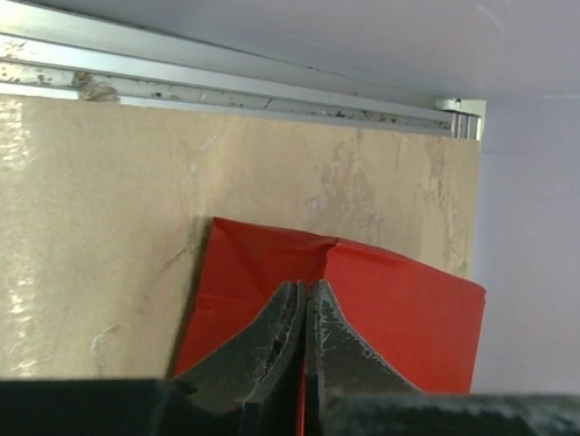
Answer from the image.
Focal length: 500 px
Query: Is the distance from the camera to the point at (x=280, y=237) greater than the distance to the point at (x=435, y=275)?
Result: No
Query: Is the distance from the camera to the point at (x=62, y=220) greater than the distance to the point at (x=476, y=244)?
Result: No
Query: Is the distance from the camera to the point at (x=222, y=396) greater than the distance to the point at (x=414, y=364)?
Result: No
Query: What's the depth to the point at (x=425, y=184)? Roughly is fine.
Result: 48 cm
